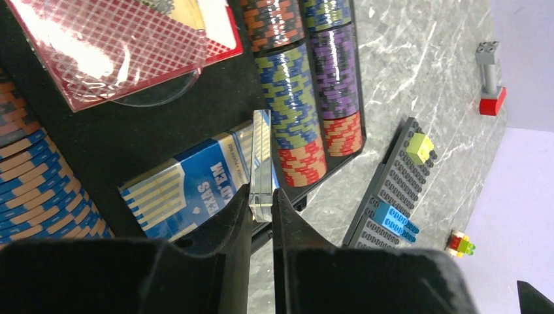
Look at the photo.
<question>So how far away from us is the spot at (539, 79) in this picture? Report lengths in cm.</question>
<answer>67</answer>
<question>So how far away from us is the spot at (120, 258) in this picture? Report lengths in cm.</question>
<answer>3</answer>
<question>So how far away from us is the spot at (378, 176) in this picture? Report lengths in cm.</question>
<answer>41</answer>
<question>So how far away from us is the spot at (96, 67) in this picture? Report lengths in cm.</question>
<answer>12</answer>
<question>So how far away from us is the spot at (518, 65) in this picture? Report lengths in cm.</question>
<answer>66</answer>
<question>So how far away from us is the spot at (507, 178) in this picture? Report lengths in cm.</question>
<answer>84</answer>
